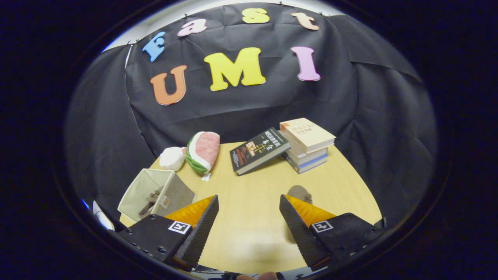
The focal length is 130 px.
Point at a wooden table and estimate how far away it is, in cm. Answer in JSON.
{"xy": [249, 217], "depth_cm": 32.2}
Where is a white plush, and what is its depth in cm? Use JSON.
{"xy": [172, 158], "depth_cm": 54.1}
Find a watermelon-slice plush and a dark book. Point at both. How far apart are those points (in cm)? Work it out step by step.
Watermelon-slice plush: at (203, 151), depth ≈ 53.8 cm
Dark book: at (258, 149), depth ≈ 53.4 cm
Difference in the image plane ≈ 24.9 cm
Depth difference = 53.8 - 53.4 = 0.4 cm
Distance = √(difference in the image plane² + depth difference²) = √(24.9² + 0.4²) = 24.9 cm
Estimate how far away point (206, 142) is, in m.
0.58
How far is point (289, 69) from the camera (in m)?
0.64
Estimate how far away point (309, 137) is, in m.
0.48
